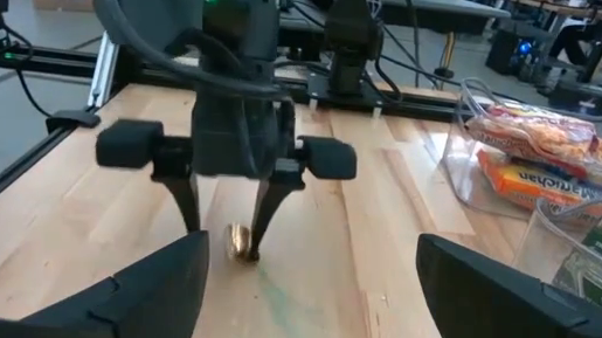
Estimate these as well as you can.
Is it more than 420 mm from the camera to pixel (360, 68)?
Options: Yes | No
Yes
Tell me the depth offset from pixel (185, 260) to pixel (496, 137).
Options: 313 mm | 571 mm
313 mm
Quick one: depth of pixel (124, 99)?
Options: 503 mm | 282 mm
503 mm
